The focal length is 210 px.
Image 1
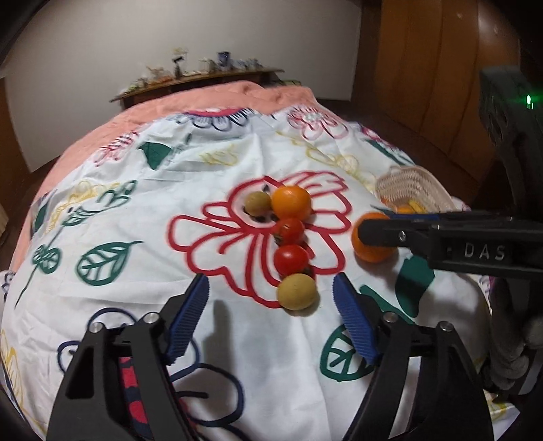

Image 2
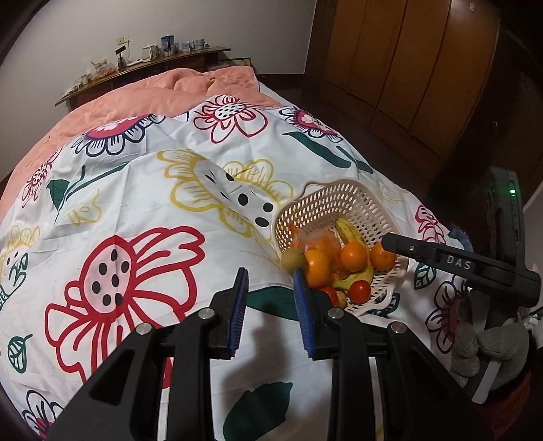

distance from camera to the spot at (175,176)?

9.3 inches

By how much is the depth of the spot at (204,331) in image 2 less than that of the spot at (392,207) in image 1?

9.6 inches

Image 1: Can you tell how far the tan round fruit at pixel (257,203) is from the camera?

8.2 inches

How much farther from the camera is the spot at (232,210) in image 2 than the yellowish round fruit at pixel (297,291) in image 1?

4.4 inches

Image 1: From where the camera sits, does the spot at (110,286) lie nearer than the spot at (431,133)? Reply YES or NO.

YES

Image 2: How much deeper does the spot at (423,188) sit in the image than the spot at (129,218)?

44.3 inches

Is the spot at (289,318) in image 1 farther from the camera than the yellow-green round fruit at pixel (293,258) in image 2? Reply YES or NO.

NO

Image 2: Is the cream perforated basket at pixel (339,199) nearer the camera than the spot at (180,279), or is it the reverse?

The spot at (180,279)

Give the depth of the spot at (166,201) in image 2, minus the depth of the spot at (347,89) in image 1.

-102.9 inches

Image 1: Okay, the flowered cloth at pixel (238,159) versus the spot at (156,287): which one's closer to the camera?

The spot at (156,287)

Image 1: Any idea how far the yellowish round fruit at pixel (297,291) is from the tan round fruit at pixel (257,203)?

4.1 inches

